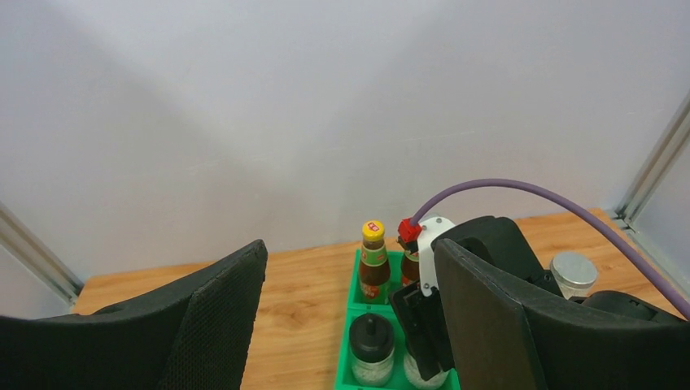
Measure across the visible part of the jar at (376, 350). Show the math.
Physical size ~ 5.6 cm
Edges: (351, 350), (393, 350)
Size in pixels = 393 - 351 = 42 px
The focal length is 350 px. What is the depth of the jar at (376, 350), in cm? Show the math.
Depth = focal length * physical size / size in pixels = 350 * 5.6 / 42 = 46.7 cm
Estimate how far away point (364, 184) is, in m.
0.648
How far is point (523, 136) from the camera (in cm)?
62.2
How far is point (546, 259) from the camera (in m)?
0.679
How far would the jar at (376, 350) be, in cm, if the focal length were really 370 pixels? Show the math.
Depth = focal length * physical size / size in pixels = 370 * 5.6 / 42 = 49.3 cm
